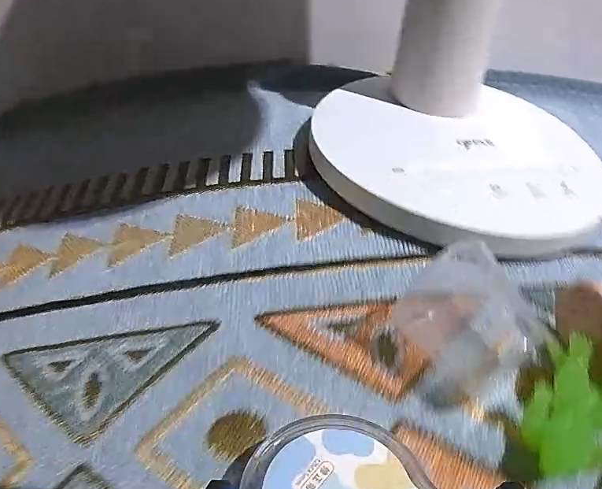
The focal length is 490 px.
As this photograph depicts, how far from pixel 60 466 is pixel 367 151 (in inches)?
6.89

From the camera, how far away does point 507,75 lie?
1.029 ft

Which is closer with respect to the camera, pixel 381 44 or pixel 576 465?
pixel 576 465

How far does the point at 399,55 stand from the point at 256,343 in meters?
0.175

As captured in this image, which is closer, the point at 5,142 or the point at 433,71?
the point at 433,71

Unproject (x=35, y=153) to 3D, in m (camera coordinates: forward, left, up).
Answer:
(0.261, 0.161, 0.064)

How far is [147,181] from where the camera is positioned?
0.760 ft

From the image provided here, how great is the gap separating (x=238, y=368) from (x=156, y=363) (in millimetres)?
28

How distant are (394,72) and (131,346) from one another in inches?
7.64

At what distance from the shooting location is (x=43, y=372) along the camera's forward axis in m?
0.150

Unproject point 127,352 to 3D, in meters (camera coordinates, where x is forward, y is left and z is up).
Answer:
(0.156, 0.061, -0.034)

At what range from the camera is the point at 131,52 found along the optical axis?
0.283 meters

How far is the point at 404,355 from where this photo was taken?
15.4 centimetres

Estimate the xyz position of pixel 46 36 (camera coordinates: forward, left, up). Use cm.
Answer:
(26.1, 16.3, 14.3)

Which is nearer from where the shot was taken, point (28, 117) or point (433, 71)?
point (433, 71)

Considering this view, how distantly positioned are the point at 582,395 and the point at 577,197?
114 mm

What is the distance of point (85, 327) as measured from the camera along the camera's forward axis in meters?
0.165

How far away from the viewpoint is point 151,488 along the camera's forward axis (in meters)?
0.120

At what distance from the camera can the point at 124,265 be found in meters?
0.188

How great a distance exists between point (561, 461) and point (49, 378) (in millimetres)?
168

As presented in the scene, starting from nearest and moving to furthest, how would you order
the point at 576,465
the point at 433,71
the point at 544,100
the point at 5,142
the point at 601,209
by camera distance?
the point at 576,465 → the point at 601,209 → the point at 433,71 → the point at 5,142 → the point at 544,100

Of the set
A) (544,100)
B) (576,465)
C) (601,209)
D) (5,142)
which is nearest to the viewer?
(576,465)

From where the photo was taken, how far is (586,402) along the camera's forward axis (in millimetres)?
121
